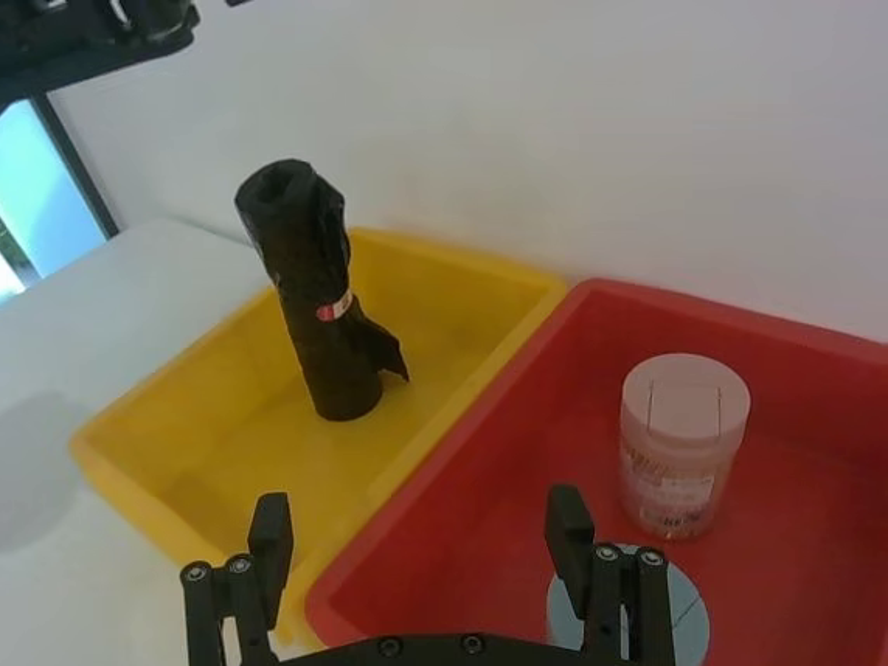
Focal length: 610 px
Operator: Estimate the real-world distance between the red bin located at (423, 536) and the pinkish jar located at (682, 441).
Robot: 12 cm
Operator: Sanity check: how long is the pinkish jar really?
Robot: 9 cm
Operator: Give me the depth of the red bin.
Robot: 27 cm
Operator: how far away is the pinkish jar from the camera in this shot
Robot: 24 cm
